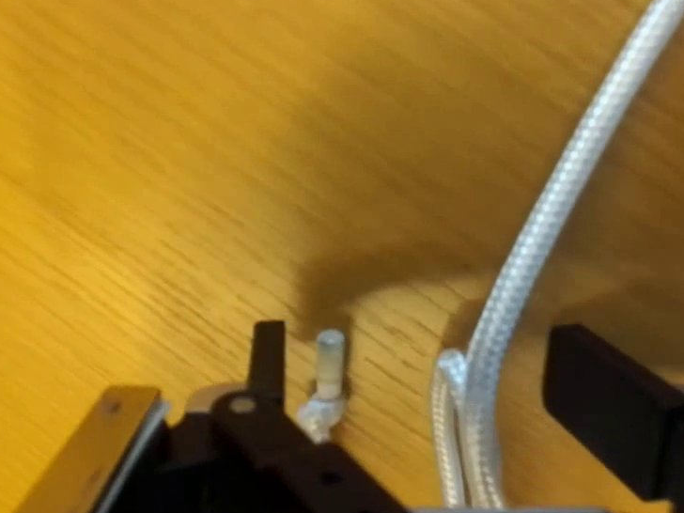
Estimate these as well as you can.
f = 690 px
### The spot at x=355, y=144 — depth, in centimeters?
About 16.0 cm.

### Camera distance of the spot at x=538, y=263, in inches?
About 6.0 in.

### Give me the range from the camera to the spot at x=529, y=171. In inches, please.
About 6.0 in.

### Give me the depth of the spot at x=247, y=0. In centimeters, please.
About 15.7 cm.

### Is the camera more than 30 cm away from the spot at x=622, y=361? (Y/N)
N.

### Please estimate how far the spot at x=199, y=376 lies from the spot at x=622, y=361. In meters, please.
About 0.107 m.

